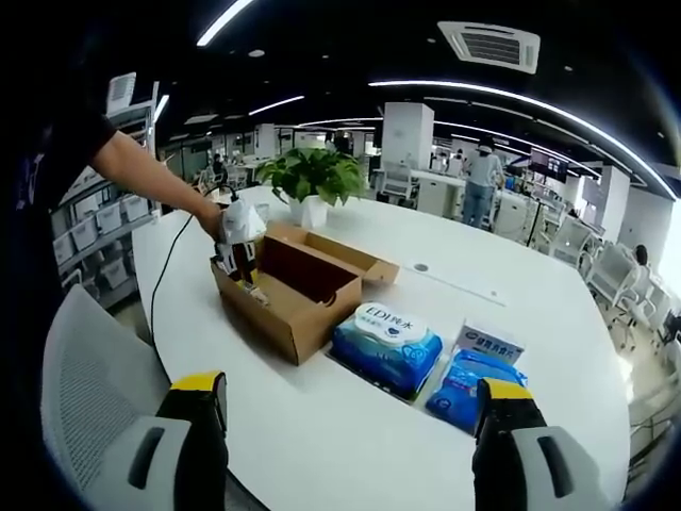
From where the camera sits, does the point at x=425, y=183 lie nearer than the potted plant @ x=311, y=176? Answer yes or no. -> No
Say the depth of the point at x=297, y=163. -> It's about 61.9 centimetres away.
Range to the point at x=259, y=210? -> 79.4 centimetres, roughly.
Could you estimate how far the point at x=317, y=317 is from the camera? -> 31.0 centimetres from the camera.
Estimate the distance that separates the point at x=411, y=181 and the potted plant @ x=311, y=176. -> Just about 283.2 centimetres.
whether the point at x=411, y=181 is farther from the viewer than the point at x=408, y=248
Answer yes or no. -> Yes
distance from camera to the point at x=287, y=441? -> Close to 21.1 centimetres.
